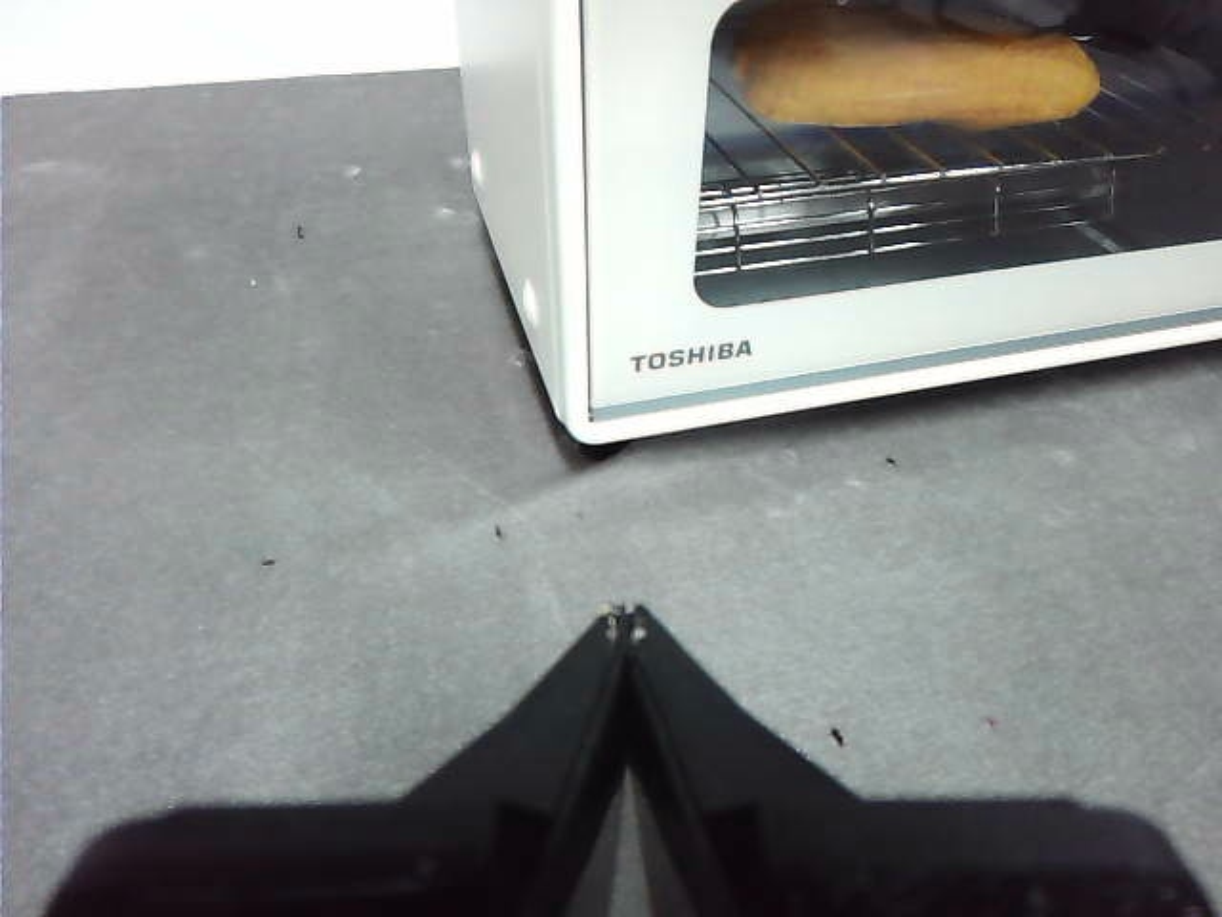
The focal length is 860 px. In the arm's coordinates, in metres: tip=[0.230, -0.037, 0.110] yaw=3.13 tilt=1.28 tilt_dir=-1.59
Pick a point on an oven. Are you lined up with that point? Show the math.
Oven: pixel (999, 266)
Where the gripper would land if it went straight down: below the image
Offset right in the image: about 0.124 m
Offset up in the image: about 0.187 m
Image right, in the arm's axes = (cos(yaw), sin(yaw)) = (cos(3.13), sin(3.13)) = (-1.000, 0.012)
Image up, in the arm's axes = (-sin(yaw), cos(yaw)) = (-0.012, -1.000)
Move = offset right * image right + offset up * image up = 0.124 * (-1.000, 0.012) + 0.187 * (-0.012, -1.000) = (-0.126, -0.186) m
Target = tip + move = (0.230, -0.037) + (-0.126, -0.186) = (0.104, -0.223) m
Length of the move = sqrt((-0.126)^2 + (-0.186)^2) = 0.225 m
Lined up (within 0.02 m)? 0.225 >= 0.02, so no
